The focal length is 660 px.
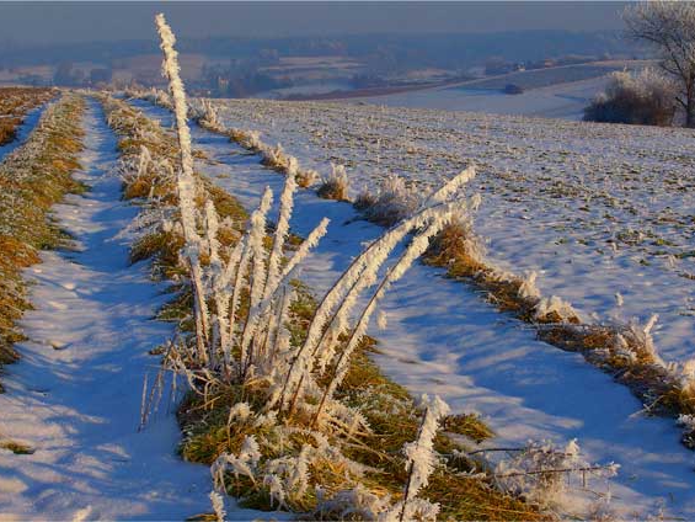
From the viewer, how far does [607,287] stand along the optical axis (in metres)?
8.14

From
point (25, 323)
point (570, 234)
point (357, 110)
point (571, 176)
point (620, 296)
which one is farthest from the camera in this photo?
point (357, 110)

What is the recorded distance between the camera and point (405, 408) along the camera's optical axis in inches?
183

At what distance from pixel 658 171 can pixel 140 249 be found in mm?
14684

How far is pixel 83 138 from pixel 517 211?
12.6m

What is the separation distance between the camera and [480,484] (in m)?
3.85

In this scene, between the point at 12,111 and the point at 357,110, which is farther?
the point at 357,110

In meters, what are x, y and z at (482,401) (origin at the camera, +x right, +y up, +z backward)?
(1.08, -1.13, -5.27)

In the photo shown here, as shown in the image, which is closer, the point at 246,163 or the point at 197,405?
the point at 197,405

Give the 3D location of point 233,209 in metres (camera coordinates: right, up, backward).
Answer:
(-1.91, 0.85, -10.98)

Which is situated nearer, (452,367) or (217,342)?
(217,342)

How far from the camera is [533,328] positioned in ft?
21.9

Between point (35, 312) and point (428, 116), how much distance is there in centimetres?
3140

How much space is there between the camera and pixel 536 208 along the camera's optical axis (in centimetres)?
1259

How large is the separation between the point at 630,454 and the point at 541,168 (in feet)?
46.6

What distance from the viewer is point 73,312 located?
5.93 metres

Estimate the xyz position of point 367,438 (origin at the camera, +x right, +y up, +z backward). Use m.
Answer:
(0.13, -1.14, -4.23)

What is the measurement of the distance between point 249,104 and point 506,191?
92.1ft

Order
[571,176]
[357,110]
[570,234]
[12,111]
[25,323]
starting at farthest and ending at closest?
[357,110] > [12,111] > [571,176] > [570,234] > [25,323]

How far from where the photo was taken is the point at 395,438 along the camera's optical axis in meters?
4.26

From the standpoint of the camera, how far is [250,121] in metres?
28.2

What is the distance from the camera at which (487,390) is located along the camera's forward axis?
217 inches

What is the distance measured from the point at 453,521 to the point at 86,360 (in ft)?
9.88
